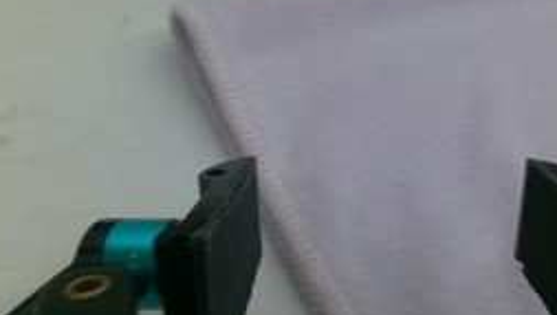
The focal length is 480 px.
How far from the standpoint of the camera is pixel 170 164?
145 mm

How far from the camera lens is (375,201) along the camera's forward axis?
145 millimetres

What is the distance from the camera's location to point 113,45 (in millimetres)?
173

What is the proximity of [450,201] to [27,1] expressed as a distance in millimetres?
162

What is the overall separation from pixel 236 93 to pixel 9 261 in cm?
8.1

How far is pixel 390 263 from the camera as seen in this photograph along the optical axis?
0.434 feet

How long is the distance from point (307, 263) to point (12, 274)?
0.229 ft

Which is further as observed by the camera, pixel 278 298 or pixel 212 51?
pixel 212 51

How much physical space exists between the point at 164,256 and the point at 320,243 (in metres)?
0.070

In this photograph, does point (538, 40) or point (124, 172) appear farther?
point (538, 40)

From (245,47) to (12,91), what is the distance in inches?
2.98

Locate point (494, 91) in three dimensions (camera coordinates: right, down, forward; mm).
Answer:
(89, -27, 188)

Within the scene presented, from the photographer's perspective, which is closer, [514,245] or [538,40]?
[514,245]

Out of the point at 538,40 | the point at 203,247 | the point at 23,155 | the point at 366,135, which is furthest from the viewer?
the point at 538,40

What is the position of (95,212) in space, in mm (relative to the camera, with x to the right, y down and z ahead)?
(-47, 14, 132)

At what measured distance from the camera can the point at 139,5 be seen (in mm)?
189

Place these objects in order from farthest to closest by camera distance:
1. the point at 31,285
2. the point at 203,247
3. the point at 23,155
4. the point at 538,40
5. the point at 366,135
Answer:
the point at 538,40
the point at 366,135
the point at 23,155
the point at 31,285
the point at 203,247

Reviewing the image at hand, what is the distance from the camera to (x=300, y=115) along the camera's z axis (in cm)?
16.4

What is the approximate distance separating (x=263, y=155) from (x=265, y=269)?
37 mm

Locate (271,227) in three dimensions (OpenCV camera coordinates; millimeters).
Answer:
(-1, 20, 135)

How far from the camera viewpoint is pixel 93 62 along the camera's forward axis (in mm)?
167

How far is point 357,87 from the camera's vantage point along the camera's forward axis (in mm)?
178

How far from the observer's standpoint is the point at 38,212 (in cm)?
13.0
